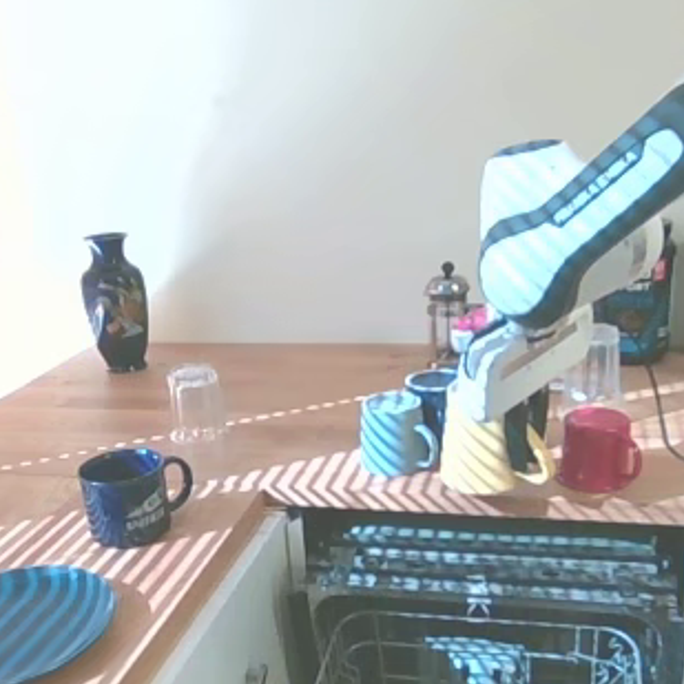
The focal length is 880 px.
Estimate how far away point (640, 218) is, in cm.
64.3
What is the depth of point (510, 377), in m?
0.896
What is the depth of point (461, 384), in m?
0.884
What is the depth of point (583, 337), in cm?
97.0
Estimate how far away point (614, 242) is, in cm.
66.6
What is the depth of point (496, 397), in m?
0.891
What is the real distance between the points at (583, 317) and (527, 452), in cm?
15.8
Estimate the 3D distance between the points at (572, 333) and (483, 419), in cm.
16.2
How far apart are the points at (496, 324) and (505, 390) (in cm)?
6.9
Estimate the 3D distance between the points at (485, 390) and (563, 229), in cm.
21.9
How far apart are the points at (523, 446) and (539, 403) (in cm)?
4.9
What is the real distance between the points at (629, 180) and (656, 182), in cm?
2.0
